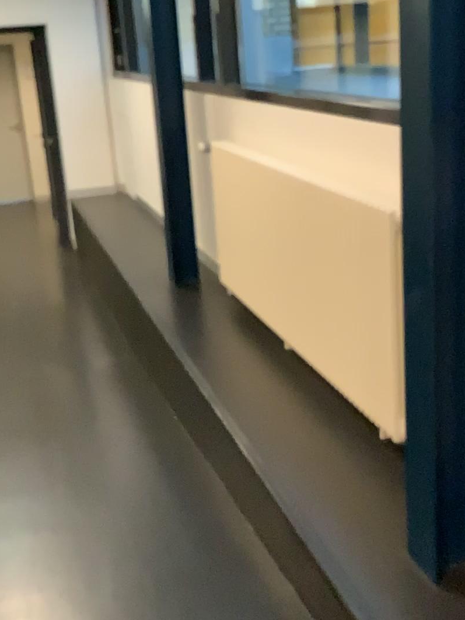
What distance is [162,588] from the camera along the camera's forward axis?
2.90 metres

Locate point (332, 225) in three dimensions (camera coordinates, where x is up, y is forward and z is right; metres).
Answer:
(0.29, 3.22, 0.35)

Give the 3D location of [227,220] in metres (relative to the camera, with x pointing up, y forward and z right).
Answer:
(0.44, 4.68, -0.02)

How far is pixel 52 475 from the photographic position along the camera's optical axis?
154 inches

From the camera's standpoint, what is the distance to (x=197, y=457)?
397cm

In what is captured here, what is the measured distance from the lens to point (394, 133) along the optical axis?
282 cm

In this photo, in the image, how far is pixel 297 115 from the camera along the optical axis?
3.79m

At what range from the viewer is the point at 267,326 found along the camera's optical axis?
171 inches

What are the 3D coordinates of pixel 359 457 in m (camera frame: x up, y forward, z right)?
(-0.48, 3.09, 0.42)

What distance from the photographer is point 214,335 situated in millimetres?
4401

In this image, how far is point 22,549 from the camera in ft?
10.7

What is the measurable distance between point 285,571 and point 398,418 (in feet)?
2.07

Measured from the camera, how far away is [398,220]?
2.26 meters
